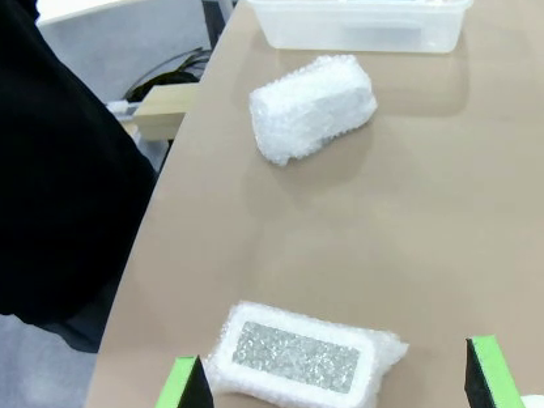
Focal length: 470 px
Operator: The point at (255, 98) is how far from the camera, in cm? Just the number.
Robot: 55.9
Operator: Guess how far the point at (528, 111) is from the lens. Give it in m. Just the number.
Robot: 0.566
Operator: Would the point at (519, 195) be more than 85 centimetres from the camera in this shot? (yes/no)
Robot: No
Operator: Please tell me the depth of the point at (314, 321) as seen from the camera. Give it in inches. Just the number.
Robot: 16.4
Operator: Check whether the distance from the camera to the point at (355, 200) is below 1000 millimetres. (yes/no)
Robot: Yes
